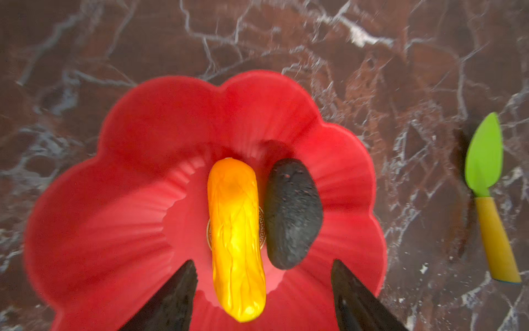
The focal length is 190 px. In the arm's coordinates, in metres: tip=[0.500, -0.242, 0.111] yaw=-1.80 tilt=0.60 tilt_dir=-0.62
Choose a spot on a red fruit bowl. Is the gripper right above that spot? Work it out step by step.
Red fruit bowl: at (118, 221)
Going straight down, the gripper lands at: (244, 239)
Gap right in the image ≈ -0.092 m
Gap up in the image ≈ 0.016 m
Image right, in the arm's axes = (cos(yaw), sin(yaw)) = (cos(-1.80), sin(-1.80)) = (-0.227, -0.974)
Image up, in the arm's axes = (-sin(yaw), cos(yaw)) = (0.974, -0.227)
Move = gap right · image right + gap up · image up = -0.092 · (-0.227, -0.974) + 0.016 · (0.974, -0.227) = (0.036, 0.086) m
Target = tip + move = (0.500, -0.242) + (0.036, 0.086) = (0.536, -0.156) m
Length of the move = √(0.036² + 0.086²) = 0.093 m
Lined up (within 0.02 m)? 0.093 ≥ 0.02, so no
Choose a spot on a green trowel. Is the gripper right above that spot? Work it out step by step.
Green trowel: at (483, 162)
Going straight down, the gripper lands at: (244, 239)
Gap right in the image ≈ 0.354 m
Gap up in the image ≈ 0.067 m
Image right, in the arm's axes = (cos(yaw), sin(yaw)) = (cos(-1.80), sin(-1.80)) = (-0.227, -0.974)
Image up, in the arm's axes = (-sin(yaw), cos(yaw)) = (0.974, -0.227)
Move = gap right · image right + gap up · image up = 0.354 · (-0.227, -0.974) + 0.067 · (0.974, -0.227) = (-0.015, -0.360) m
Target = tip + move = (0.500, -0.242) + (-0.015, -0.360) = (0.485, -0.602) m
Length of the move = √((-0.015)² + (-0.360)²) = 0.360 m
Lined up (within 0.02 m)? 0.360 ≥ 0.02, so no
